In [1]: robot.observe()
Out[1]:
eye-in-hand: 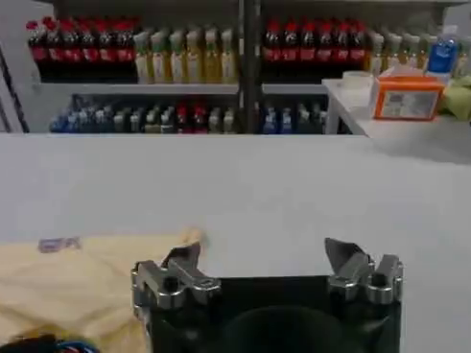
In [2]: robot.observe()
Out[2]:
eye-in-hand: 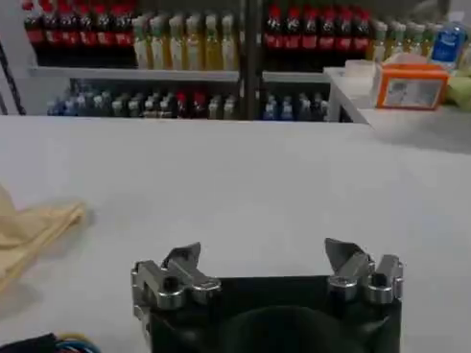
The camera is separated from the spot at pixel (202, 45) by one hundred thirty-four centimetres.
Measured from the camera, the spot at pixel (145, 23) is one hundred thirty-three centimetres away.
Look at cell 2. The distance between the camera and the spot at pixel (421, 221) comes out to thirty-eight centimetres.
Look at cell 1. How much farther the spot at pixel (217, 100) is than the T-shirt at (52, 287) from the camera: one hundred twenty-five centimetres.
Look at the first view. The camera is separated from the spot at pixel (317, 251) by thirty-seven centimetres.
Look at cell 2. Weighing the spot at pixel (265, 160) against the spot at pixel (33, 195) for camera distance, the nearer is the spot at pixel (33, 195).
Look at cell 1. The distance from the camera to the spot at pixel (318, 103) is one hundred fifty-two centimetres.
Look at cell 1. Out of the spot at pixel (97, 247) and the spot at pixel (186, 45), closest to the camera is the spot at pixel (97, 247).
